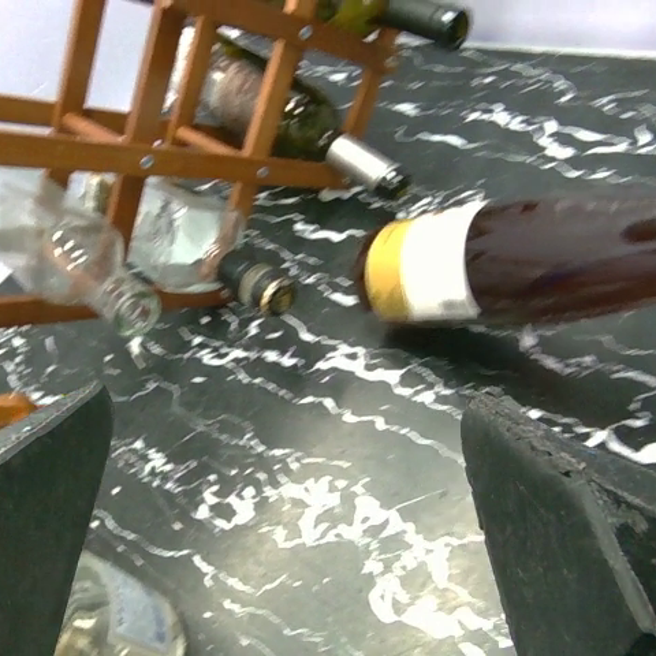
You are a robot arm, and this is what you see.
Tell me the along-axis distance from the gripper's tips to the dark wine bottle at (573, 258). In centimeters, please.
12.3
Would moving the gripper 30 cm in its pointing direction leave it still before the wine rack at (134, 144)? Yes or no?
No
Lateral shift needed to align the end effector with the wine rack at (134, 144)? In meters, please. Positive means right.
-0.100
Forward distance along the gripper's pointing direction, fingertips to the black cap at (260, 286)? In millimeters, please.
189
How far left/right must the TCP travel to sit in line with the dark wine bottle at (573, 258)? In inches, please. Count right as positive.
5.3
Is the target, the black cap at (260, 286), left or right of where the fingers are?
left
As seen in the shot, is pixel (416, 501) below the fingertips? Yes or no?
Yes
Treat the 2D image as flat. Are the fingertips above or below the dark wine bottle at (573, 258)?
Below
